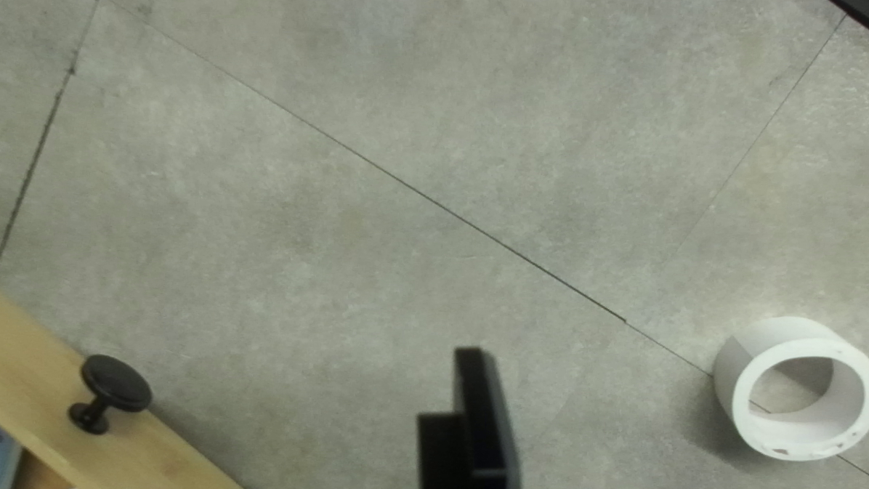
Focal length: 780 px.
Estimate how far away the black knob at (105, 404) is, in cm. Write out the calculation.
Actual size ≈ 3.2 cm
Edges: (92, 433), (126, 364)
Apparent size = √((126 − 92)² + (433 − 364)²) = 77 px
Distance from the camera = focal length × actual size ÷ apparent size = 780 × 3.2 ÷ 77 = 32.4 cm
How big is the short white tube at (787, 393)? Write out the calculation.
Actual size ≈ 6.5 cm
Edges: (735, 427), (858, 349)
Apparent size = √((858 − 735)² + (427 − 349)²) = 146 px
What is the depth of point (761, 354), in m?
0.364
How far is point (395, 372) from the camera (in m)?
0.423
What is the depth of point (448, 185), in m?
0.387
